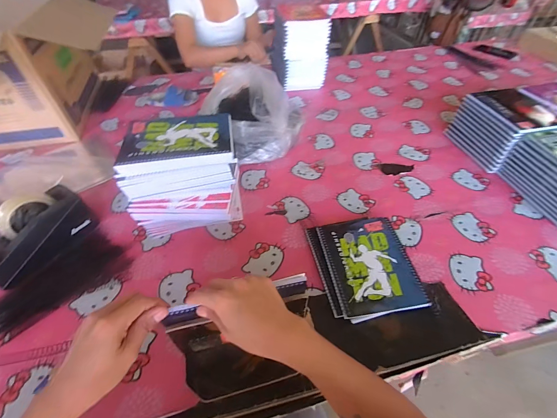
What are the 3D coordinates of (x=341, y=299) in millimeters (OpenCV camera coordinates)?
(113, 161, 496)

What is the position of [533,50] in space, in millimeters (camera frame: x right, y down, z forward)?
(1181, -733, 1294)

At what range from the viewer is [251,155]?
0.742 metres

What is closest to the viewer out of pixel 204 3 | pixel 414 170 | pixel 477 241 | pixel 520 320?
pixel 520 320

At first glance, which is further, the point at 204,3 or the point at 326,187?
the point at 204,3

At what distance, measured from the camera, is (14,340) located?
48.2cm

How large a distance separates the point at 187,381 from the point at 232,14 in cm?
140.7

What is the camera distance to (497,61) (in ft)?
4.044

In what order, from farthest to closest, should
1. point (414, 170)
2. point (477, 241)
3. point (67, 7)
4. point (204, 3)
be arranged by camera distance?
point (204, 3), point (67, 7), point (414, 170), point (477, 241)

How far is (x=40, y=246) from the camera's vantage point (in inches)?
21.86

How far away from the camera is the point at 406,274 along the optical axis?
0.523 meters

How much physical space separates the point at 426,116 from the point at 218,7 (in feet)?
3.259

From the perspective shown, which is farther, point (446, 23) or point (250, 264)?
point (446, 23)

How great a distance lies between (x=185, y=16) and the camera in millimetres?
1180

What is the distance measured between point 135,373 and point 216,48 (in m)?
1.173

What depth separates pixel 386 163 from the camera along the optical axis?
0.773m

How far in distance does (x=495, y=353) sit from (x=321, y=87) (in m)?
1.263

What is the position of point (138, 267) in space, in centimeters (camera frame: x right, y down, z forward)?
(-28.7, 11.8, 57.0)

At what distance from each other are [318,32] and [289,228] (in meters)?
0.733

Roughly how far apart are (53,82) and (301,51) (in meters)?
0.765

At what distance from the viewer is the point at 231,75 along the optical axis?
81.1 cm

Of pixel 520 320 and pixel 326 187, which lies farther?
pixel 326 187

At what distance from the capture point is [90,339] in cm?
28.8
